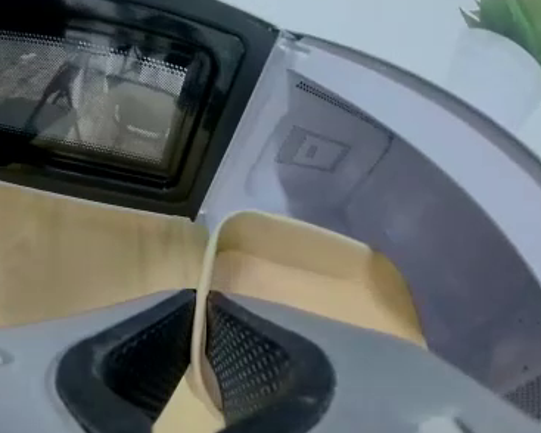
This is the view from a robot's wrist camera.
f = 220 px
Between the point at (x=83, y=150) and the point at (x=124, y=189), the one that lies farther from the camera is the point at (x=124, y=189).
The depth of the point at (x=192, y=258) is 28.6 centimetres.
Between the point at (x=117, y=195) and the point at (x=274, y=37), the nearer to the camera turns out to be the point at (x=274, y=37).
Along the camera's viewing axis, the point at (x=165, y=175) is 25.1 centimetres out.
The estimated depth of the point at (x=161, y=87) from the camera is 17.3 centimetres.
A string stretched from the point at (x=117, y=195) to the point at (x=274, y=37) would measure 25.8 centimetres.
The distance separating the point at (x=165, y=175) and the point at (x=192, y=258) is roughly 11.6 centimetres.
